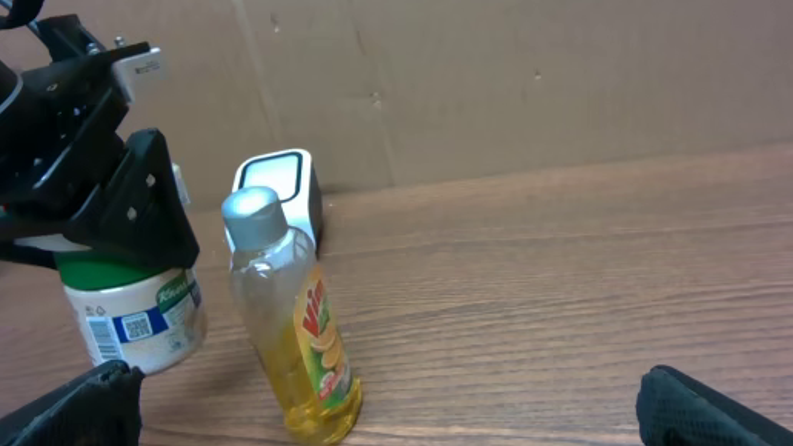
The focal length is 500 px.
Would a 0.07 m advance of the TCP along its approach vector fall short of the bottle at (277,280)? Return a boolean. True
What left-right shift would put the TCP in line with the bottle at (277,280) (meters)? 0.066 to the left
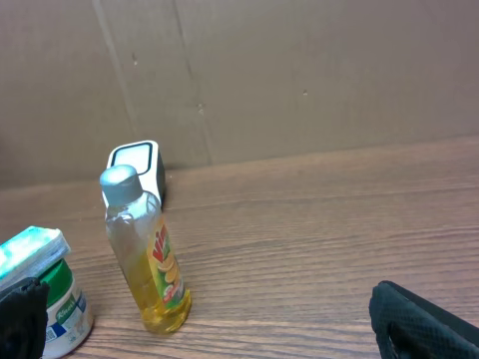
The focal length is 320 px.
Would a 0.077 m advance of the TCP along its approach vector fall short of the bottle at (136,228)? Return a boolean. True
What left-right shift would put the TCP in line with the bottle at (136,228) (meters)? 0.066 to the left
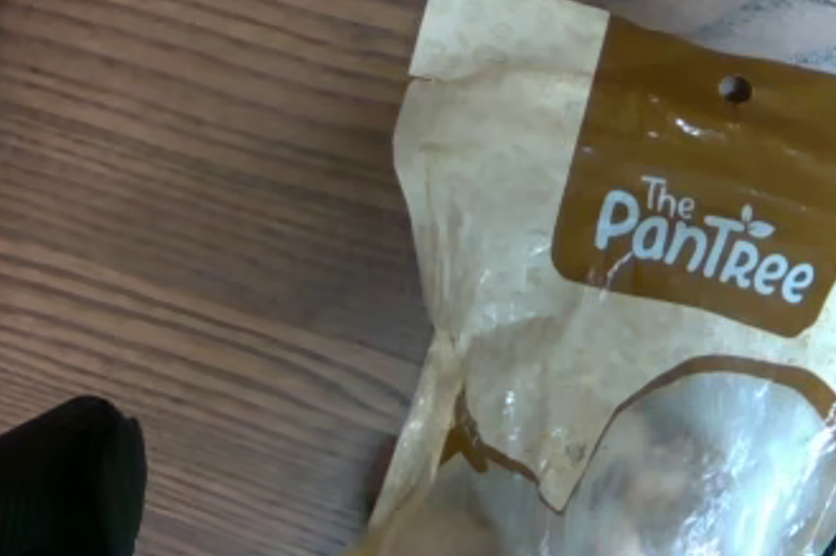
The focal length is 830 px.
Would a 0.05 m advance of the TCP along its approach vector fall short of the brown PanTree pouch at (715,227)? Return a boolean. True
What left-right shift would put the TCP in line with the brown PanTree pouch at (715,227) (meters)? 0.043 to the right
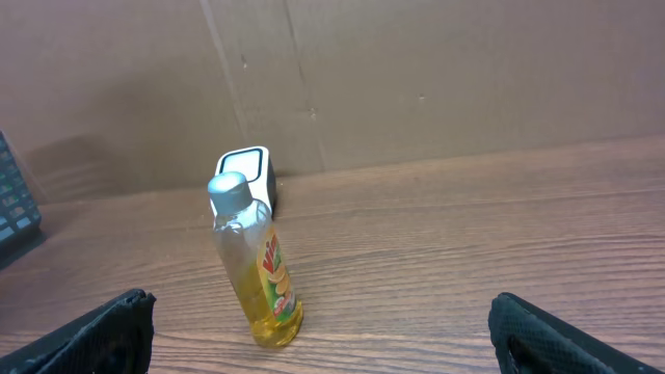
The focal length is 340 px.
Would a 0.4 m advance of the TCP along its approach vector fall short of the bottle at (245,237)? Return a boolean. False
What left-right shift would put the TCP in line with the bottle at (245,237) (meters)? 0.066 to the left
